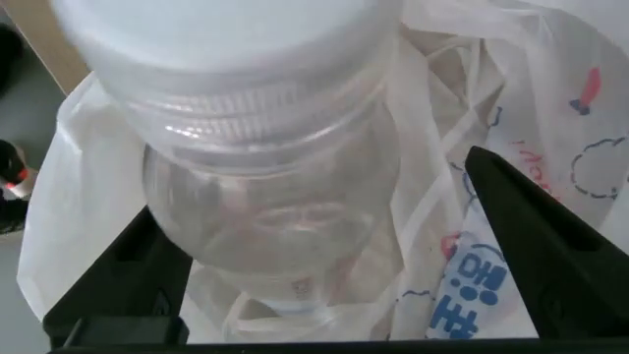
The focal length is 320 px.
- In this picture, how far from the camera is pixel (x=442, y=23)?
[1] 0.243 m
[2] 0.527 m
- 1
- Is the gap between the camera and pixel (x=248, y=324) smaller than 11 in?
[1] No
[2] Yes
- 2
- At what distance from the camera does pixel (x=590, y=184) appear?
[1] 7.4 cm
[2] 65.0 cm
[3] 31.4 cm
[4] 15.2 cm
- 4
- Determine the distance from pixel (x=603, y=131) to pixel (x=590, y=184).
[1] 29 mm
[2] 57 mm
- 1
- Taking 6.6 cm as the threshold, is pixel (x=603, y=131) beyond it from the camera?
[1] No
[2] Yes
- 2
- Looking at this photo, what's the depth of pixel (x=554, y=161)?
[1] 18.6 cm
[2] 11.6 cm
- 1
